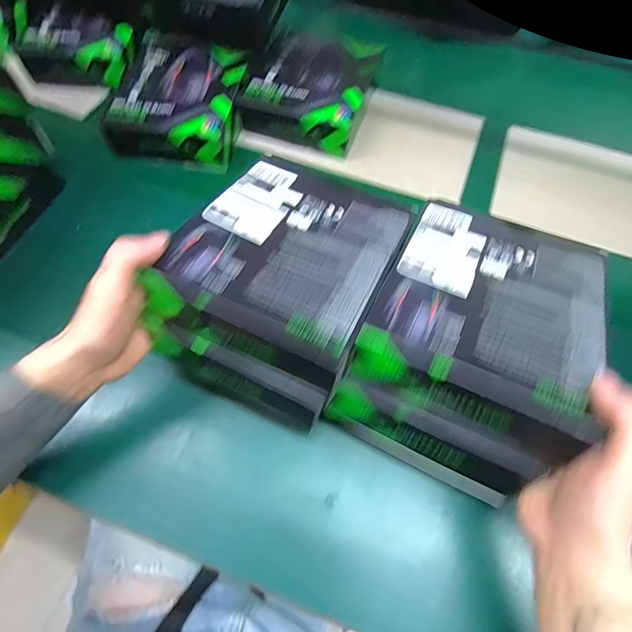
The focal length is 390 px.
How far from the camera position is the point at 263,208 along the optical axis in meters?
0.329

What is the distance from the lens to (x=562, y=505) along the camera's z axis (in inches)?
9.38

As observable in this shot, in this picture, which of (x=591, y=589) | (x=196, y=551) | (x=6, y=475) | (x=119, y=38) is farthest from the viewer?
(x=119, y=38)

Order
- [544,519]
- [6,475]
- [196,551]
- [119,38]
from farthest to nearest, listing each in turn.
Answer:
[119,38] → [196,551] → [6,475] → [544,519]

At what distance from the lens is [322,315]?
0.863 feet

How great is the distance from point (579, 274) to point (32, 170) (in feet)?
1.813

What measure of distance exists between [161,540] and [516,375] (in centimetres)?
46.0

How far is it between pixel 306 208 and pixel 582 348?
9.09 inches

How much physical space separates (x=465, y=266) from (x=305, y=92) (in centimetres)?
35.8

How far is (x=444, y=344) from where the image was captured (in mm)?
256

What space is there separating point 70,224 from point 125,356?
0.959 feet

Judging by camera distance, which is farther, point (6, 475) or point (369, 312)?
point (6, 475)

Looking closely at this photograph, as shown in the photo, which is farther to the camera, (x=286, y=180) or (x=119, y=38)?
(x=119, y=38)

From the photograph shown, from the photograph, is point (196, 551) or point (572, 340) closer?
point (572, 340)

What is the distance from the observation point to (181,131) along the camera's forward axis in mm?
482

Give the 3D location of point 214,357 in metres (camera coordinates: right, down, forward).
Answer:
(-0.077, 0.032, 0.297)

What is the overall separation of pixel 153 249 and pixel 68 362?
0.321 ft

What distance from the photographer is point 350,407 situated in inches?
12.19

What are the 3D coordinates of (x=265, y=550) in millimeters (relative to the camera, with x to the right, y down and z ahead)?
(-65, 302, 504)

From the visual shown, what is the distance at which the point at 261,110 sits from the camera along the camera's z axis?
51.1 cm

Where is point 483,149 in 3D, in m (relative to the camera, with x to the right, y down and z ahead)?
(0.340, -0.339, 0.793)

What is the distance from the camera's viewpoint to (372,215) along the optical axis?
33.8 cm

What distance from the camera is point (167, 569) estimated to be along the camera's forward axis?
0.469m
